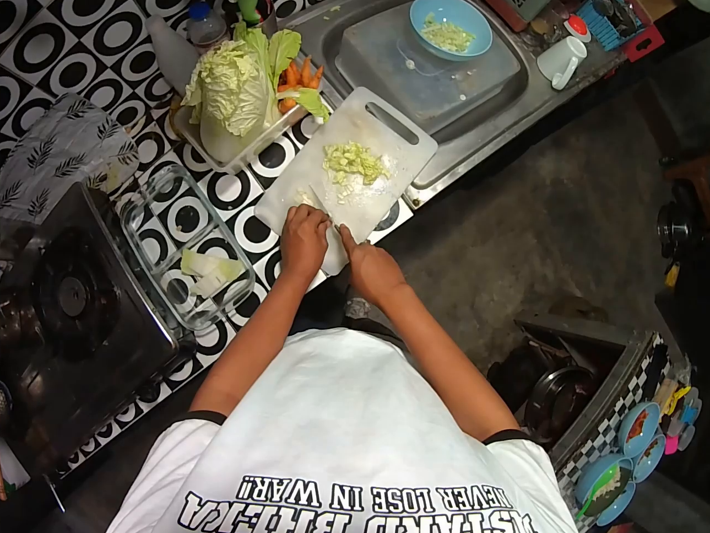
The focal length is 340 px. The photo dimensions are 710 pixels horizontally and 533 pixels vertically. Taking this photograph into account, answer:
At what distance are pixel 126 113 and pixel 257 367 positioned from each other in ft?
1.874

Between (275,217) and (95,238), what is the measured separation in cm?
33.4

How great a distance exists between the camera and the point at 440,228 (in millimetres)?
1464

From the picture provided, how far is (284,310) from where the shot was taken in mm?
473

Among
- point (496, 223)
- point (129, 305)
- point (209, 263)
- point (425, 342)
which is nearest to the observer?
point (425, 342)

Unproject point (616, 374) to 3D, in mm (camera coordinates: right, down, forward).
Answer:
(782, 311, 749)

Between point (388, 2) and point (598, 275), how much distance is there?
1756 millimetres

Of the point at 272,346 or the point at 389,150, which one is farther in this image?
the point at 389,150

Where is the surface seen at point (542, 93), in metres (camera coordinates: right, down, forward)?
(0.459, -0.426, 0.660)

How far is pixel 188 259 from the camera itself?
580 millimetres

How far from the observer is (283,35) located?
0.461 m

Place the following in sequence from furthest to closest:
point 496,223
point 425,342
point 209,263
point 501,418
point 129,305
point 496,223 → point 209,263 → point 129,305 → point 425,342 → point 501,418

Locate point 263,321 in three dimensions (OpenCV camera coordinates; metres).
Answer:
(-0.125, 0.074, 0.447)

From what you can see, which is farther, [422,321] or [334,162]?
[334,162]

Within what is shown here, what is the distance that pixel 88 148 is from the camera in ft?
1.648

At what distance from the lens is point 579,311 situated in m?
1.414

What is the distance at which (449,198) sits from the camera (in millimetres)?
1478

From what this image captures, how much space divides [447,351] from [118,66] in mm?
698

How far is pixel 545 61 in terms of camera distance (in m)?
0.651

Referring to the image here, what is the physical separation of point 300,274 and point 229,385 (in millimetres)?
213

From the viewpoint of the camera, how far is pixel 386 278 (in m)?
0.489

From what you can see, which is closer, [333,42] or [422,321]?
[422,321]

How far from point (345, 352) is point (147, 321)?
336 mm
